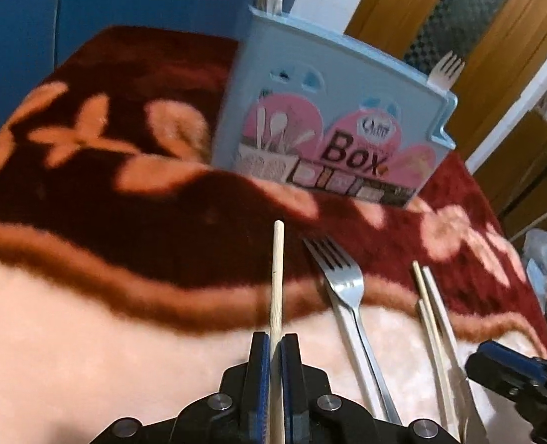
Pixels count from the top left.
hey which is further back, point (224, 224) or point (303, 331)
Answer: point (224, 224)
how far away is point (225, 441) from the camera in this shot
Answer: approx. 6.2 centimetres
Need to know the nearer one: point (371, 326) or point (286, 163).
Answer: point (371, 326)
Distance from point (286, 163) to point (225, 441)?
Answer: approx. 18.4 centimetres
Does point (186, 76) fall at a range of less than 10 centimetres from the camera?
Answer: no
What distance separates point (510, 148) from the camera?
Answer: approx. 100.8 centimetres
